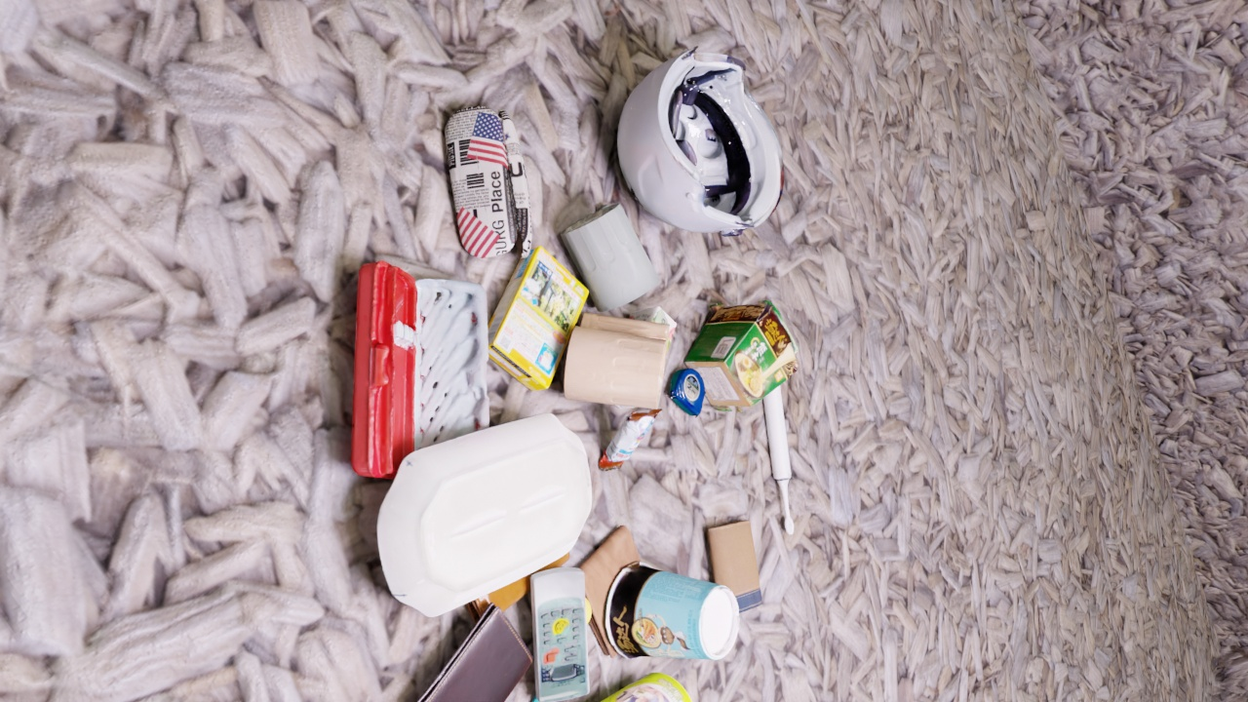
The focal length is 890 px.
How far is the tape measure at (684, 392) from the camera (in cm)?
116.3
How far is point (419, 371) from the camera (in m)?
0.826
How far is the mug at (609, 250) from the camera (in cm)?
107.0
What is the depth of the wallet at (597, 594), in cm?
103.0
